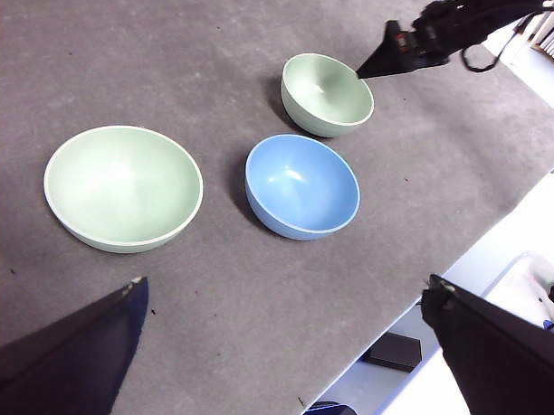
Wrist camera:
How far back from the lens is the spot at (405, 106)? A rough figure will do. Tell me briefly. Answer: 0.70 meters, roughly.
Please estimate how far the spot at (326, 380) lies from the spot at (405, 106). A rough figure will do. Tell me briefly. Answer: I get 0.49 meters.
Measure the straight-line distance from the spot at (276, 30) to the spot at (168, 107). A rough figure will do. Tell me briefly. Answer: Roughly 0.28 meters in a straight line.
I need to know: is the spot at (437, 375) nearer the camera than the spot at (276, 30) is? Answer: Yes
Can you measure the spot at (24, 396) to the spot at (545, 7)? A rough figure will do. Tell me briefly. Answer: That's roughly 0.55 meters.
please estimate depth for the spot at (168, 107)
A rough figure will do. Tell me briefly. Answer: 0.53 meters or so.
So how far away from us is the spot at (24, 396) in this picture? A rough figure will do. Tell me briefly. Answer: The camera is 0.07 meters from the spot at (24, 396).
